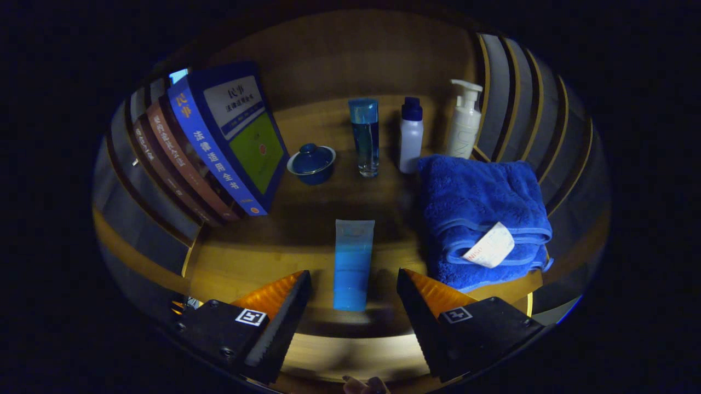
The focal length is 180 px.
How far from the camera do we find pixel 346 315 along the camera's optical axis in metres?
0.145

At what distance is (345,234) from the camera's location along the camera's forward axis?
0.685 ft

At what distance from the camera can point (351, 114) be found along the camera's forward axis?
18.6cm

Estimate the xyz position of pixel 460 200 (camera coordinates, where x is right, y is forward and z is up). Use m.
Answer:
(0.089, 0.133, 0.004)

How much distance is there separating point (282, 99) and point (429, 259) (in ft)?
1.124

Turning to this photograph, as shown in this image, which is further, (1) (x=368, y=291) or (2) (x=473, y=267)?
(1) (x=368, y=291)

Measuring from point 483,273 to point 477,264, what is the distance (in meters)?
0.012

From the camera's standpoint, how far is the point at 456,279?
11.7 cm

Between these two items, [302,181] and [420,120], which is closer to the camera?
[420,120]

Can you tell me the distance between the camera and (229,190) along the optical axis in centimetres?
20.0

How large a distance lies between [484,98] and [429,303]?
36.0 centimetres

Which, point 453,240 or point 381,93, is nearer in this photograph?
point 453,240

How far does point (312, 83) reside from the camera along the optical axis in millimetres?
218

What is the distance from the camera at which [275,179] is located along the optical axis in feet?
0.928

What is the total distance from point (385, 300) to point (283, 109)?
0.350 meters

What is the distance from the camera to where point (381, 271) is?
0.576 ft

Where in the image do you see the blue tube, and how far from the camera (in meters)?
[352,262], 0.177 meters

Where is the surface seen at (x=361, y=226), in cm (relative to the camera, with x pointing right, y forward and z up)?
(0.8, 21.5, -3.1)

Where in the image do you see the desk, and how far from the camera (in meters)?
(246, 262), 0.194 meters
